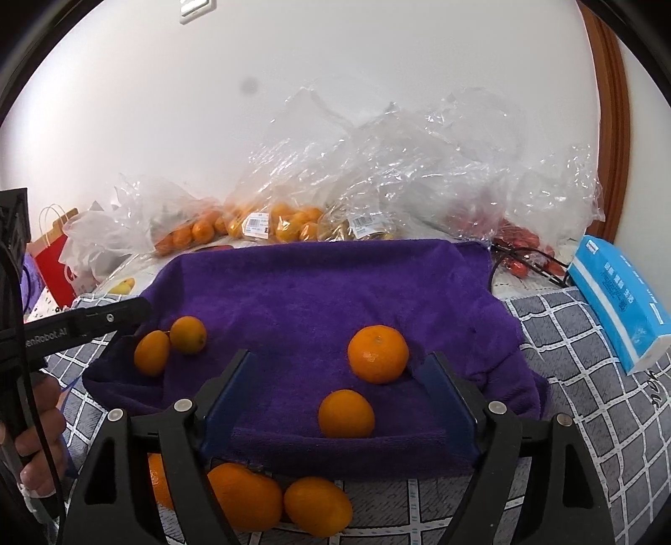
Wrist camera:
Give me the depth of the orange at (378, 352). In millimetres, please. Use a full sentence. The orange at (378, 352) lies at roughly 157 mm from the camera.
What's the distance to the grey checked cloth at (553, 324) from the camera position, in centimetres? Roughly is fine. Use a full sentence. The grey checked cloth at (553, 324) appears at a camera distance of 18 cm.
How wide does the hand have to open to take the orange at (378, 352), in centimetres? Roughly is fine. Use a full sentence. The span of the orange at (378, 352) from edge to edge is 4 cm.
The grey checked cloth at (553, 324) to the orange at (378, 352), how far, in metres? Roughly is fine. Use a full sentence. The real-world distance between the grey checked cloth at (553, 324) and the orange at (378, 352) is approximately 0.18 m.
